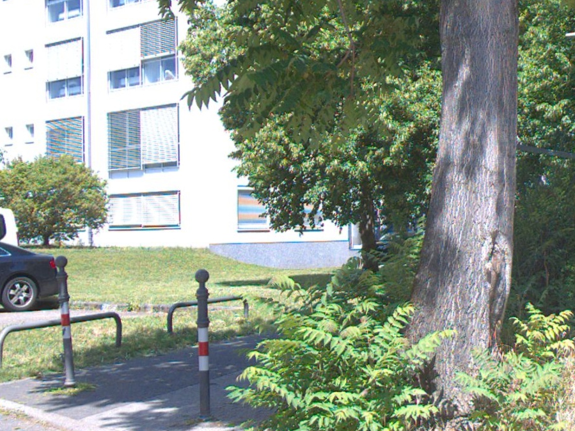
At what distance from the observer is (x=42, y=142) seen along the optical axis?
4544 cm

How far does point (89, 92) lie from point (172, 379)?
34526 mm

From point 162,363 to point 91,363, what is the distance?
2.43 ft

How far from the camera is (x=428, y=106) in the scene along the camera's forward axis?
70.8 feet

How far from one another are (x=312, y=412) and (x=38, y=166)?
3250 centimetres

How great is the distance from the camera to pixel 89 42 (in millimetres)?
43004

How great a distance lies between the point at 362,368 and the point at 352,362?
4.9 inches

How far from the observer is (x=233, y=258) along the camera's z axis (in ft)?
126

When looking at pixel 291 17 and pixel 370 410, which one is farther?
pixel 291 17

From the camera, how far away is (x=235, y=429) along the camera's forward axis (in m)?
7.14

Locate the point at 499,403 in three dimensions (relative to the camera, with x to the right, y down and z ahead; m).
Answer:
(1.21, 1.02, 5.81)

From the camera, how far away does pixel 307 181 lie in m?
22.2

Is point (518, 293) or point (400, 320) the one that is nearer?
point (400, 320)

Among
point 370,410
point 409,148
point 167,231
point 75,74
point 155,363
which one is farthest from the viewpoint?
point 75,74

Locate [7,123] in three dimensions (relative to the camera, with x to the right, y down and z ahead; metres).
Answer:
(-12.22, -3.88, 47.46)

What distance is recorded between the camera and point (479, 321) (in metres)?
5.93

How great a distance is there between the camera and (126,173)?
41.4 metres

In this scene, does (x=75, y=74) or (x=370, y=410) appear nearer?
(x=370, y=410)

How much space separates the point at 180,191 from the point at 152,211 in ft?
5.72

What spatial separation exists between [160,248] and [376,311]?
3052 centimetres

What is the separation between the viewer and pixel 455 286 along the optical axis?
5964 millimetres

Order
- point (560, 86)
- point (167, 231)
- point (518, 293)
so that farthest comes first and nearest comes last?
1. point (167, 231)
2. point (560, 86)
3. point (518, 293)

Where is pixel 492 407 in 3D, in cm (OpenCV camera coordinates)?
(117, 105, 584)
